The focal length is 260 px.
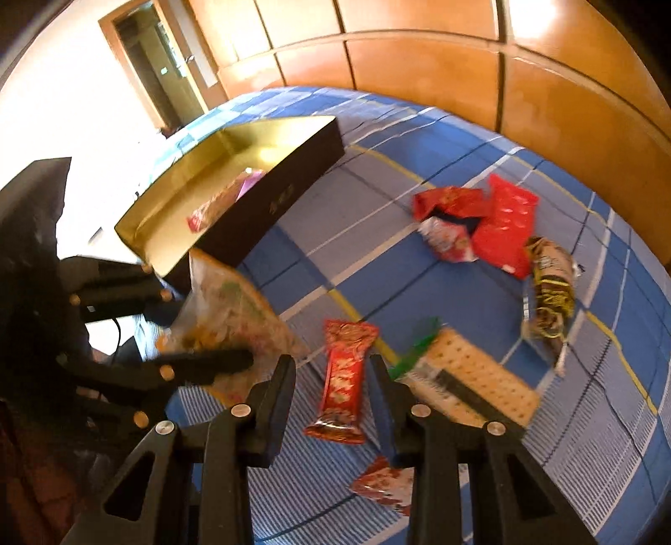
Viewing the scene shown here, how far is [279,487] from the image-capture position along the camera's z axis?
0.430ft

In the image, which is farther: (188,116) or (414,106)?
(188,116)

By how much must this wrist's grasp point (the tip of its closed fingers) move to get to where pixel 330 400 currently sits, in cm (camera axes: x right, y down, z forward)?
(-0.1, 2.7, 1.4)

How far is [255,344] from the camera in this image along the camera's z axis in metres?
0.132

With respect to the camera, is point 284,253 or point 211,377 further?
point 284,253

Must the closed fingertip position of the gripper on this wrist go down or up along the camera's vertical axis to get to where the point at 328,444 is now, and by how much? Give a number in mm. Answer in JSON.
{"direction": "down", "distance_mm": 60}

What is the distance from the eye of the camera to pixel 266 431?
7.0 centimetres

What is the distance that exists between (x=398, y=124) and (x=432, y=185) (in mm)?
167

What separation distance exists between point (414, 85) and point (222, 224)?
47.2cm

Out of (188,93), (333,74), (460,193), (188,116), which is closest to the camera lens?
(460,193)

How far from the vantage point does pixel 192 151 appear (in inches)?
14.36

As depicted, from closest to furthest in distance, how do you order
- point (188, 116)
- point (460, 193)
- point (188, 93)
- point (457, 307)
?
1. point (457, 307)
2. point (460, 193)
3. point (188, 93)
4. point (188, 116)

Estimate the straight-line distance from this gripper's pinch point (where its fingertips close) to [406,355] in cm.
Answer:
5.4

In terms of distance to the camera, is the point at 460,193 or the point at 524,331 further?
the point at 460,193

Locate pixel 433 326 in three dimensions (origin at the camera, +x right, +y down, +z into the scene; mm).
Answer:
(74, 24, 173)

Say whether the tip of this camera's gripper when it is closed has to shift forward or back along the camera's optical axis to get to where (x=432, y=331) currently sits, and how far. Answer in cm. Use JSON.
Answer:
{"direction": "forward", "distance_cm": 4.2}

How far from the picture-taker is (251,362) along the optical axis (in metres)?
0.133

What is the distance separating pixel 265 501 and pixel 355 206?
265mm

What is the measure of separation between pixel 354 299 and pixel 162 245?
11.38 inches

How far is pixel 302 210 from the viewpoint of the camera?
10.16 inches

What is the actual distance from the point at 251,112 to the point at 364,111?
368mm

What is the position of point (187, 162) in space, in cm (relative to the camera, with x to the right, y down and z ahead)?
(-25.7, -23.6, 36.7)

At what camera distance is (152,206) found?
349 mm

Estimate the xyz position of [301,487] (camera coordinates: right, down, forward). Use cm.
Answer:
(-1.8, 12.4, 12.9)

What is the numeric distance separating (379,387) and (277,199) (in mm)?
212

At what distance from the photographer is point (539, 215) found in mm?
198

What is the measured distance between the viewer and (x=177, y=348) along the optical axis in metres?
0.123
